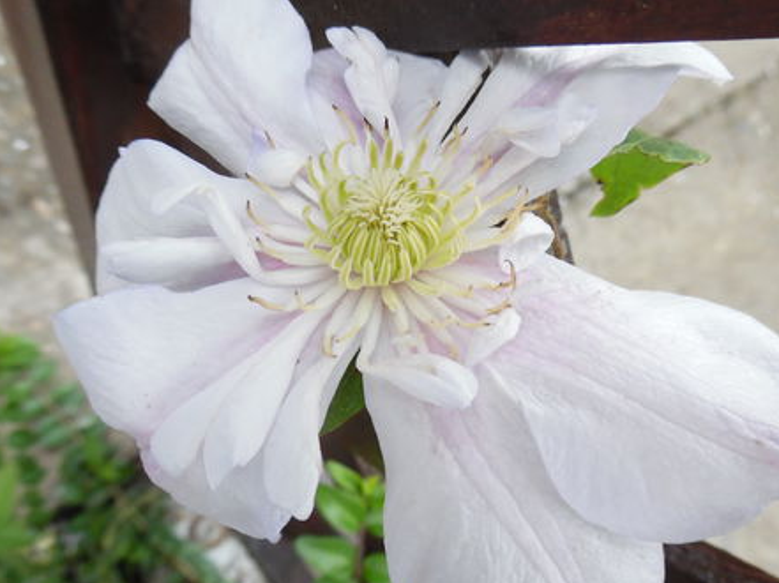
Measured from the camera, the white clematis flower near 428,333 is 0.235 m away.
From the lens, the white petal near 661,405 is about 0.208 m away.
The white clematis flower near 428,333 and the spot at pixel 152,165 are 0.061 m apart.
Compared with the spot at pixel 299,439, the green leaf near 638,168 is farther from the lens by 0.043 m.
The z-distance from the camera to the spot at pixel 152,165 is 0.238 m.
